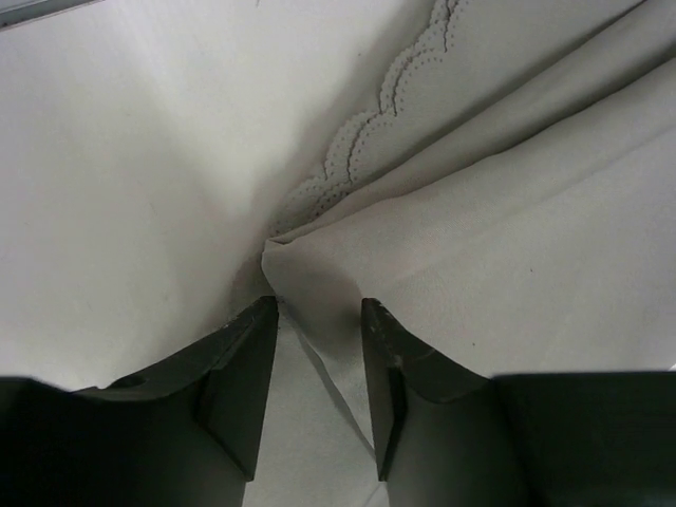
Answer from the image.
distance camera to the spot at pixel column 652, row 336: 279 mm
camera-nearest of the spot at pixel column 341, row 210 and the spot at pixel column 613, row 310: the spot at pixel column 341, row 210
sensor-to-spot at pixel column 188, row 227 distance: 158 mm
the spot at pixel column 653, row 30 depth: 191 mm
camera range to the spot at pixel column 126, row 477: 49 mm
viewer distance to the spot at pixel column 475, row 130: 179 mm
